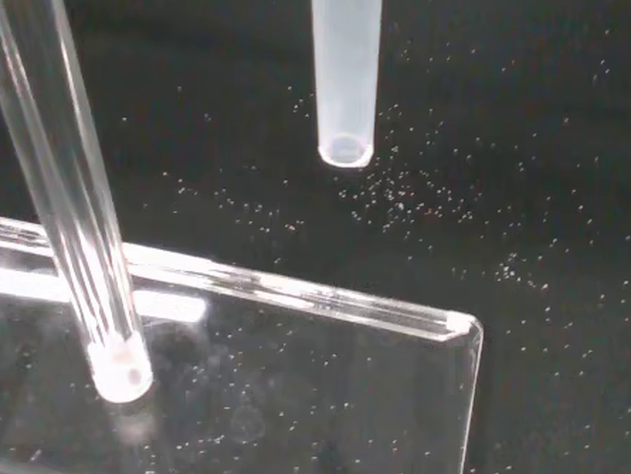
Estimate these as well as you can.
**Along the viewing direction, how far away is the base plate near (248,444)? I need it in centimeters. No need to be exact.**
24 cm.

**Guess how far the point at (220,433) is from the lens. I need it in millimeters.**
244 mm.

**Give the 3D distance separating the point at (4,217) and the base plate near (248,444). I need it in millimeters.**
120 mm.

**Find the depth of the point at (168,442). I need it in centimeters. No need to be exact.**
24 cm.

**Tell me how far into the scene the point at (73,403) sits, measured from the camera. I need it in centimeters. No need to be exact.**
25 cm.

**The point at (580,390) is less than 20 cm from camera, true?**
No.

